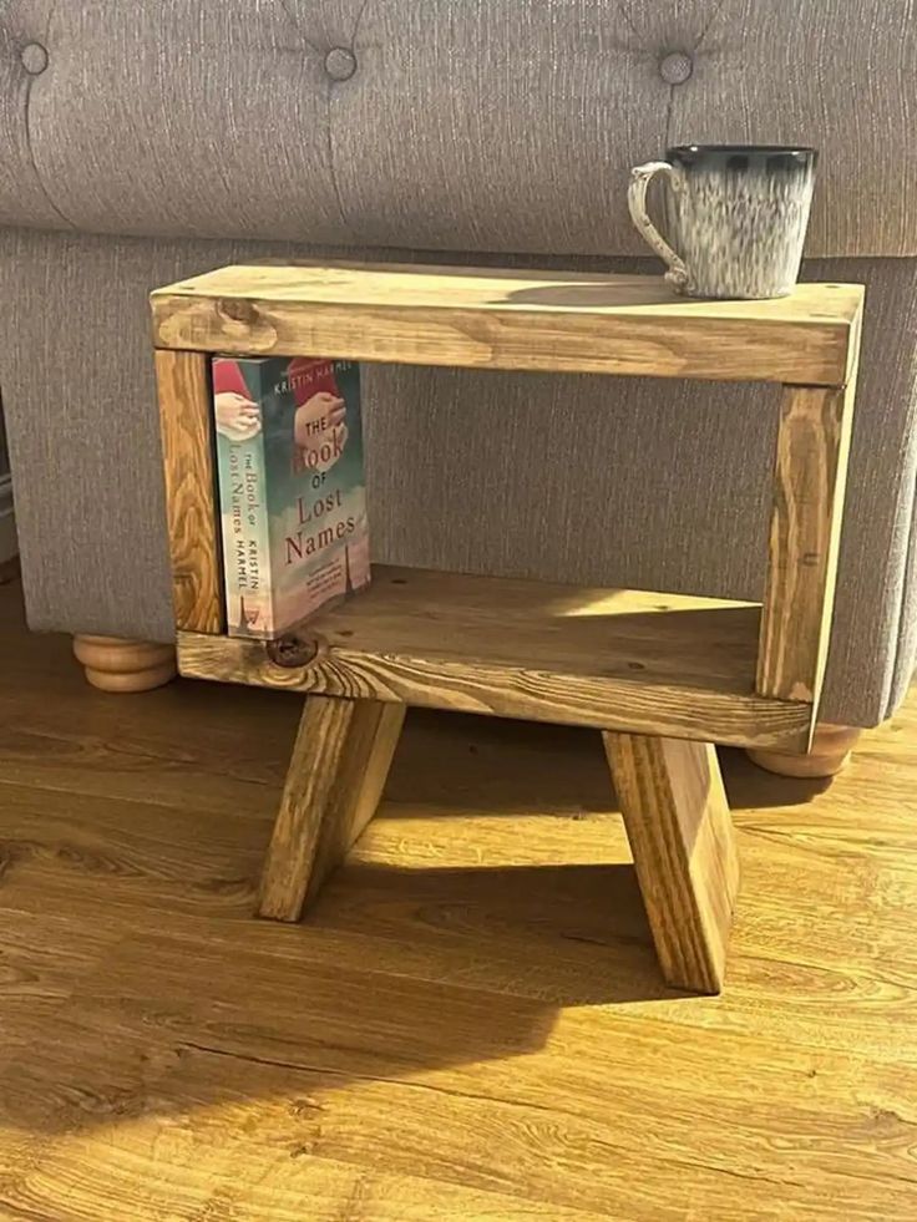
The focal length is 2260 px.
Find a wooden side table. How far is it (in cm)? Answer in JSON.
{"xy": [516, 622], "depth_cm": 168.2}
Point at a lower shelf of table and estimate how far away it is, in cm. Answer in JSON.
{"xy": [527, 655], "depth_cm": 161.5}
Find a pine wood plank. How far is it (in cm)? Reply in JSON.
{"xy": [511, 323], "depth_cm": 149.2}
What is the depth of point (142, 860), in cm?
181.8
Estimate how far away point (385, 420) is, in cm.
185.6
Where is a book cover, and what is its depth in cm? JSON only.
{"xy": [288, 488], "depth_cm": 163.7}
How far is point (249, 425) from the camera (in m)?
1.59
